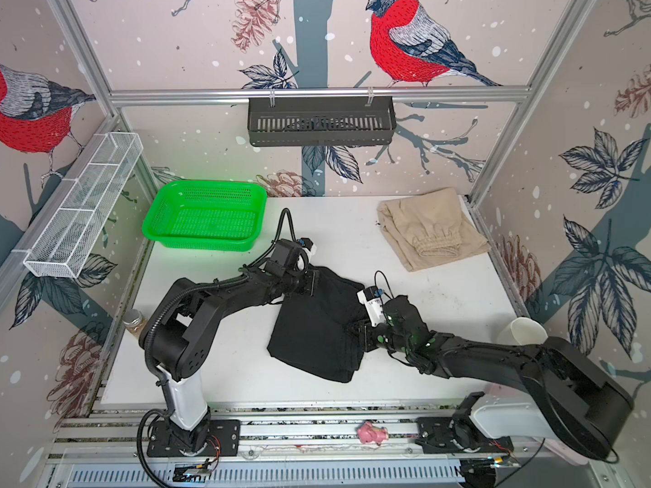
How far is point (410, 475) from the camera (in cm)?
70.3
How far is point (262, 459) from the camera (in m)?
0.720
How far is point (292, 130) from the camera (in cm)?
106.6
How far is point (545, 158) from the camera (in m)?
0.883
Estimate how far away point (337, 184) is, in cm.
122.3
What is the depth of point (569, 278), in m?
0.821
